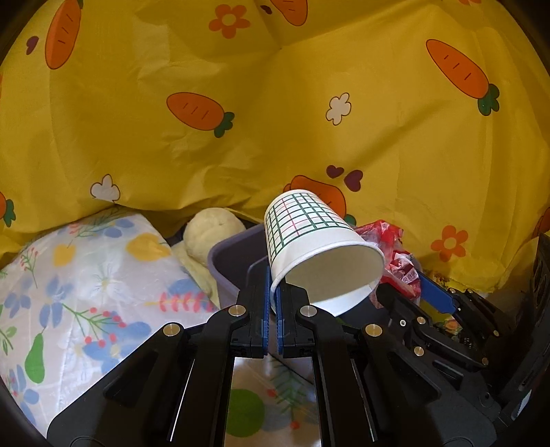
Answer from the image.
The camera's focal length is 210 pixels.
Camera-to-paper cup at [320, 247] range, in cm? 9.4
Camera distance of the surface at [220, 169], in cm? 50.6
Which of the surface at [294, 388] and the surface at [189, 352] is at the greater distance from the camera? surface at [294, 388]
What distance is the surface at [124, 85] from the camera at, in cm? 25.7
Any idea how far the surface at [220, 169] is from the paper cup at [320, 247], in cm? 46.1
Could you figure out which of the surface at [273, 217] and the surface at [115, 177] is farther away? surface at [115, 177]
